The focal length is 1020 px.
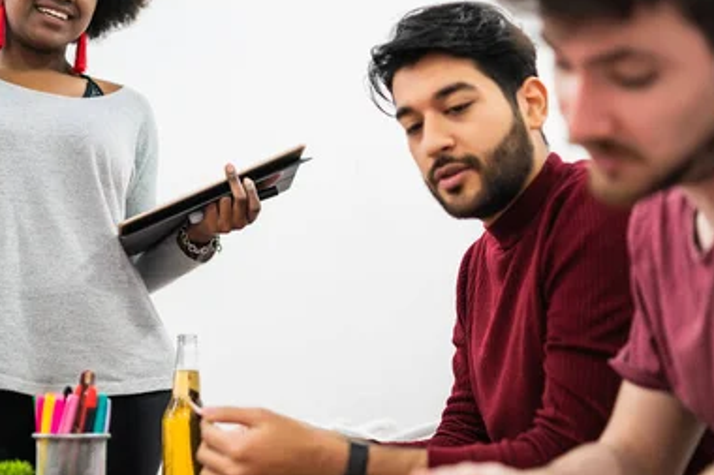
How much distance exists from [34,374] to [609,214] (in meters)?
0.93

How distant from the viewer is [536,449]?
115 cm

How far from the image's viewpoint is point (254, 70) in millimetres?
3046

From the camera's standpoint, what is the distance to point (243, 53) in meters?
3.04

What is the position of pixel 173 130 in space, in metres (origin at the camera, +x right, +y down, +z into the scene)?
(-0.53, -0.31, 2.96)

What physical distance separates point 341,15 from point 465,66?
1667 millimetres

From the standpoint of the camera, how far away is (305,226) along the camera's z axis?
118 inches

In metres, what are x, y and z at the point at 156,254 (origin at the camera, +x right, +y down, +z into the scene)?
(-0.35, 0.03, 1.79)

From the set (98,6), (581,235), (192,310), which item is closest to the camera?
(581,235)

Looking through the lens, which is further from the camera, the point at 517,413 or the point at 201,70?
the point at 201,70

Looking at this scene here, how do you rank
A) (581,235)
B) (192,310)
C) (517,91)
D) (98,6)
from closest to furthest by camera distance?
(581,235)
(517,91)
(98,6)
(192,310)

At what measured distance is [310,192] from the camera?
3032mm

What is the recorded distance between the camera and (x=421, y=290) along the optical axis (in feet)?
9.86

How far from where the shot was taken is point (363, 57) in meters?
3.12

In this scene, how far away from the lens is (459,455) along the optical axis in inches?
44.4

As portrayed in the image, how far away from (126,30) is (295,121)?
557 millimetres

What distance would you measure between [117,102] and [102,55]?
1108mm

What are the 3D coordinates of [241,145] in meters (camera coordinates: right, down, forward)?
(-0.34, -0.27, 3.00)

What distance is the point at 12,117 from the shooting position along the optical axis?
1711 millimetres

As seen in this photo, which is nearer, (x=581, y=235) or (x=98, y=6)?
(x=581, y=235)

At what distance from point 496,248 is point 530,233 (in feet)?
0.31

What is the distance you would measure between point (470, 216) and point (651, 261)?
585mm

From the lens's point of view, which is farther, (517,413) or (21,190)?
(21,190)
